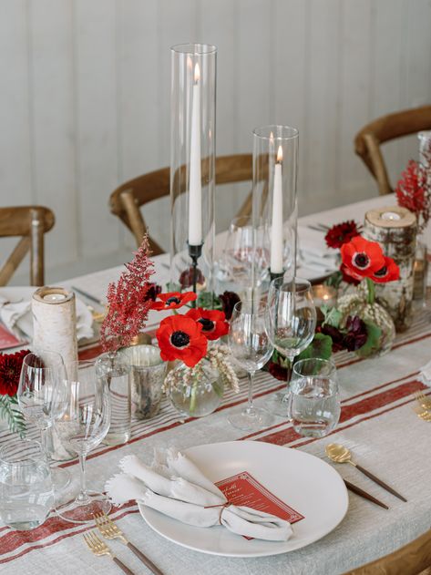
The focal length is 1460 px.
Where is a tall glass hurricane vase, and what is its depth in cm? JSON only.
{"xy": [192, 164], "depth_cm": 228.6}
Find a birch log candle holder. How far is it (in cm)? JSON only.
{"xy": [403, 254], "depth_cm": 248.9}
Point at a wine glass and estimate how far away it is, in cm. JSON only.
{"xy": [86, 434], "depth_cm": 199.3}
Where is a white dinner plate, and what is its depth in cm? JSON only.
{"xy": [279, 479], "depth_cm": 205.4}
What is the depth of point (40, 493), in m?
1.99
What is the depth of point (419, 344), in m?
2.51
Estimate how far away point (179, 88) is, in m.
2.28
